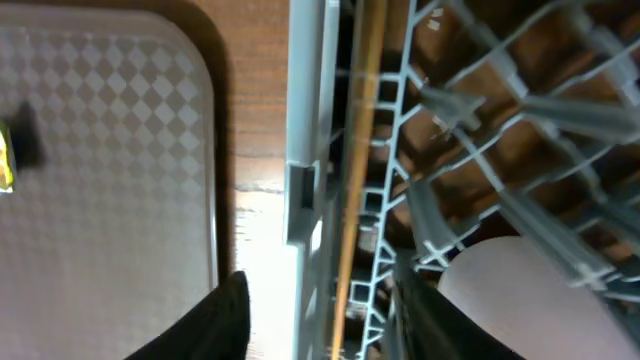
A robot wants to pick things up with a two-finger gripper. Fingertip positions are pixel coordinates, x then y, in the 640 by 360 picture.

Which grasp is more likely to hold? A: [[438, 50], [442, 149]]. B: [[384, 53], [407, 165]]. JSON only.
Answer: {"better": "A", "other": "misses"}

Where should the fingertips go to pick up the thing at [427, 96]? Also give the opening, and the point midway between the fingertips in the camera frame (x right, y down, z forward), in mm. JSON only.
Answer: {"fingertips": [[427, 141], [455, 61]], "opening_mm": 33, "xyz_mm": [52, -32, 135]}

